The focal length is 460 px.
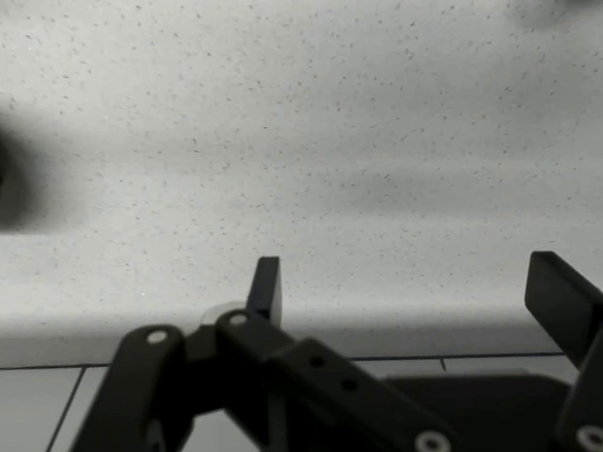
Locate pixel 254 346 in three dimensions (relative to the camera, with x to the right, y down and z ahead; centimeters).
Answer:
(-1.0, 2.6, 10.1)

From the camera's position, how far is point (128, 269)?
44.3cm

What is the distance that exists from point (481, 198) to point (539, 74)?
112mm

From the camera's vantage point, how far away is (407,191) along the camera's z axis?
0.397m

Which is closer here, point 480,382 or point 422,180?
point 480,382

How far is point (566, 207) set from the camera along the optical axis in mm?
410

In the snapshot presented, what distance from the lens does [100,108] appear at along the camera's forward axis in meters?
0.349

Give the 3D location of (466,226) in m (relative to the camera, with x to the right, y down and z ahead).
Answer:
(0.153, 0.000, 0.421)

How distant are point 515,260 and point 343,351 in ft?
0.693

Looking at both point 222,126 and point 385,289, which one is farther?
point 385,289

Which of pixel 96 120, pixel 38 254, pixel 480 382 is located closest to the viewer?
pixel 480 382

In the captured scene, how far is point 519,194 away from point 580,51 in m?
0.125

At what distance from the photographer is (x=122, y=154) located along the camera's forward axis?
37.1 cm

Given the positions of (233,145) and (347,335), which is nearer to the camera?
(233,145)

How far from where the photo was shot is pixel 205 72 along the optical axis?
1.095ft

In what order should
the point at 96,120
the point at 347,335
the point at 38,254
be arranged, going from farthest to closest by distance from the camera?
1. the point at 347,335
2. the point at 38,254
3. the point at 96,120

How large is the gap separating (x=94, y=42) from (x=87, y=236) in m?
0.176

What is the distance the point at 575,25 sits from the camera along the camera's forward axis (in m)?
0.318

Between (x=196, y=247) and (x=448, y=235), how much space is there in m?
0.236

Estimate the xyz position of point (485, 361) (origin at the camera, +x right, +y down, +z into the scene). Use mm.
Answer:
(216, 159, 534)

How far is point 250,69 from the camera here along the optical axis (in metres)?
0.333

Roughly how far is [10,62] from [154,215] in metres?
0.151

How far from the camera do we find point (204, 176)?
1.263ft
